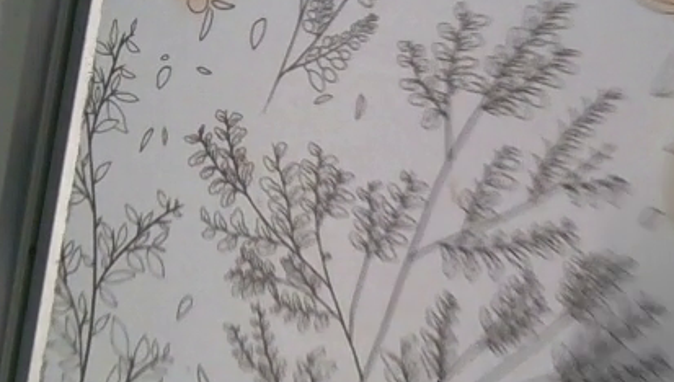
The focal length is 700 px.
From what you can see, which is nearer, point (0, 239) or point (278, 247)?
point (278, 247)

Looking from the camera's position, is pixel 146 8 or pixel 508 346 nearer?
pixel 508 346

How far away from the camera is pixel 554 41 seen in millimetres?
129

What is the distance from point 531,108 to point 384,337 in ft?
0.18

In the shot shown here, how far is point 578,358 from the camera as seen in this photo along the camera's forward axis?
128mm

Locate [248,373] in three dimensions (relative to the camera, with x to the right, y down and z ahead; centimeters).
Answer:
(-1.8, 3.9, 15.3)

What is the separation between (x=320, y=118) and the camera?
14.6 centimetres

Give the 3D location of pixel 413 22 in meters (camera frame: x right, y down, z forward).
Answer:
(0.016, -0.033, 0.138)

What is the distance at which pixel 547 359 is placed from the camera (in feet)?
0.43

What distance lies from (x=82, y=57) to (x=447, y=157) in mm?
86

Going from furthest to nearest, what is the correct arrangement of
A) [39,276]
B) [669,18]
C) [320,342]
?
[39,276] → [320,342] → [669,18]

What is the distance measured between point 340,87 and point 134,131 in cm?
4.8

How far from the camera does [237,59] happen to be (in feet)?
0.50

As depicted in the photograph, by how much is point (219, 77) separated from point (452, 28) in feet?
0.17

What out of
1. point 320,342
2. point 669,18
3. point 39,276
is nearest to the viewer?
point 669,18

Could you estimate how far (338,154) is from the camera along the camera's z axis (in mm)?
144

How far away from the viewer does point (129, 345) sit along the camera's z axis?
0.534 ft

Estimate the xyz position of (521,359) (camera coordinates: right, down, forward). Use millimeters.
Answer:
(36, 33, 132)

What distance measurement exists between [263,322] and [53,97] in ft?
0.23

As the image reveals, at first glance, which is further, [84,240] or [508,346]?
[84,240]

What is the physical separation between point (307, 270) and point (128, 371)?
49 millimetres

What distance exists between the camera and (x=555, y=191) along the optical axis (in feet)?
0.42

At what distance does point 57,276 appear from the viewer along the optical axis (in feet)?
0.55
